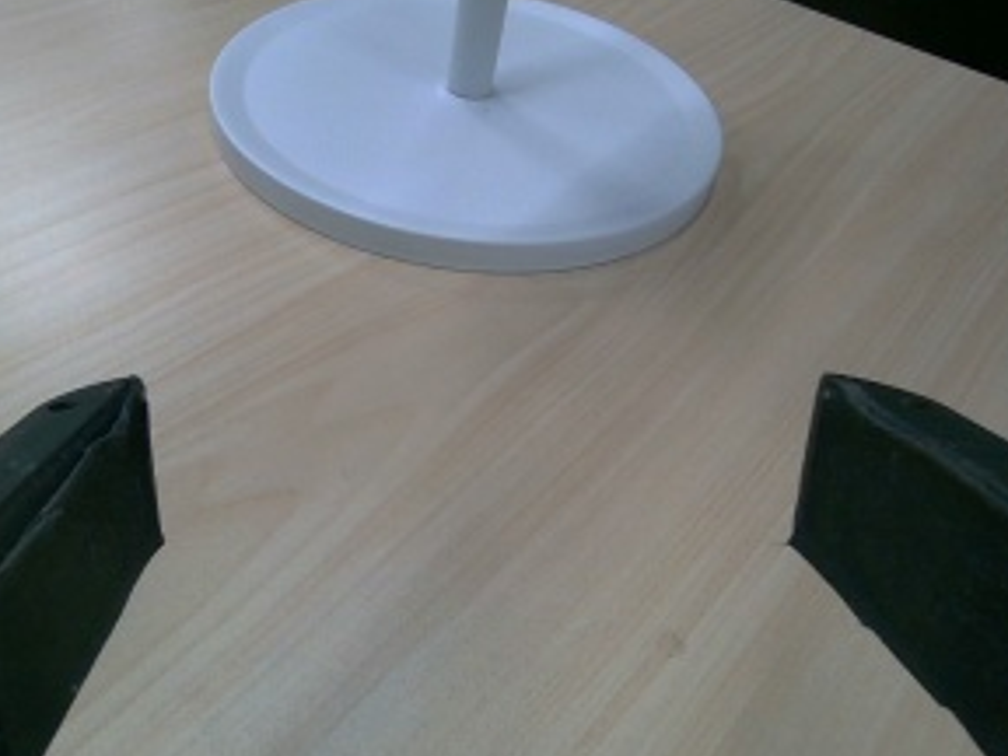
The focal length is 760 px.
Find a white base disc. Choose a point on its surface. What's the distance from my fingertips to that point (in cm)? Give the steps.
Where the fingertips would meet: pixel (471, 407), depth ≈ 11.2 cm
White base disc: pixel (547, 176), depth ≈ 27.1 cm
Forward = object depth - fingertip depth = 27.1 - 11.2 = 15.9 cm
Right of the fingertips ≈ 4.3 cm
Down from the fingertips ≈ -7.3 cm
Distance = √(forward² + right² + down²) = √(15.9² + 4.3² + (-7.3)²) = 18.0 cm
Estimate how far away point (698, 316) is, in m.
0.24
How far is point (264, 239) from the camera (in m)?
0.25
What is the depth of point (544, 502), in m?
0.19
